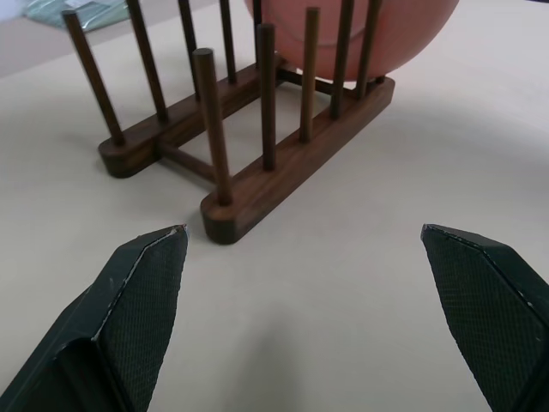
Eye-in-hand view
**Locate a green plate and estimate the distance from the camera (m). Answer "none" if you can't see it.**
none

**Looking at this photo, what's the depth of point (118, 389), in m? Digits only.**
0.061

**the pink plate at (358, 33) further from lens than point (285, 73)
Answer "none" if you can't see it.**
no

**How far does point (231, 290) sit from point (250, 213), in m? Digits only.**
0.044

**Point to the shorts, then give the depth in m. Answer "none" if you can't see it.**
none

